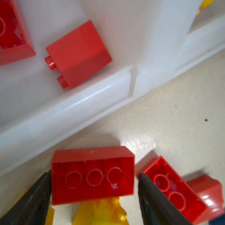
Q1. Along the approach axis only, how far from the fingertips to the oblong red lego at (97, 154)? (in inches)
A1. 0.5 inches.

